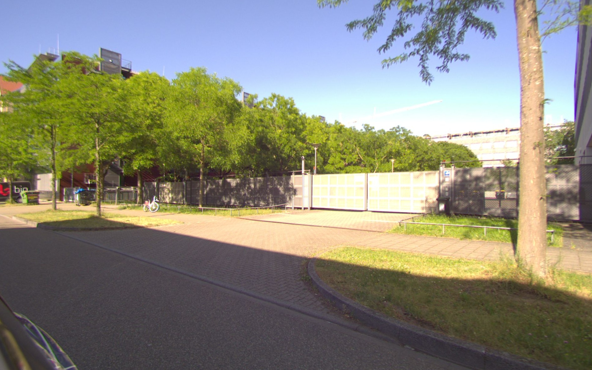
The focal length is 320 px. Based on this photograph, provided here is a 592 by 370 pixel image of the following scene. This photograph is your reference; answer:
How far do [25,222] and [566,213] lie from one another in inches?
930

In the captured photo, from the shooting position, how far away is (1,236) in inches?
400

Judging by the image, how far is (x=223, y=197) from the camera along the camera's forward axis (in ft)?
84.8

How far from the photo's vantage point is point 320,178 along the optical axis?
19.7m

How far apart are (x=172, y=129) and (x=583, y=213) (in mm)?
18659

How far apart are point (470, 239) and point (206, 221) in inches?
396

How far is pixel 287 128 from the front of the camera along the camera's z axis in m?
22.7

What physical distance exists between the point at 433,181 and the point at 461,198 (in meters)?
1.49

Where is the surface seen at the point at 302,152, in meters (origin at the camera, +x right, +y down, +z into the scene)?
(0.46, -2.25, 22.63)

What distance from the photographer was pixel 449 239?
841 centimetres

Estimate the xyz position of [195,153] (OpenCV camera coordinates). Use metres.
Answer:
(-6.40, -1.98, 20.11)

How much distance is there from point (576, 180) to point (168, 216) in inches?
700

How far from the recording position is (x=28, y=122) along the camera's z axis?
1727cm

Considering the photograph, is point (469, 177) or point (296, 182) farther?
point (296, 182)

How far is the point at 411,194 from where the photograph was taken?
52.4 feet

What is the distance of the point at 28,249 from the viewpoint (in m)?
7.91

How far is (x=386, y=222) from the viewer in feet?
40.8

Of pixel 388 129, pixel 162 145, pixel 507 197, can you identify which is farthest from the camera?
pixel 388 129

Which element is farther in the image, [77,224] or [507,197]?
[507,197]

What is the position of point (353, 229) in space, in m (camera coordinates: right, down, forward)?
(1.95, 1.46, 10.72)

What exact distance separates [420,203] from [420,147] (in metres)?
25.5

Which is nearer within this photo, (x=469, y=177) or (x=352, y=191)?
(x=469, y=177)

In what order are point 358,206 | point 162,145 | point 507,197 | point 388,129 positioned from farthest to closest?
1. point 388,129
2. point 162,145
3. point 358,206
4. point 507,197
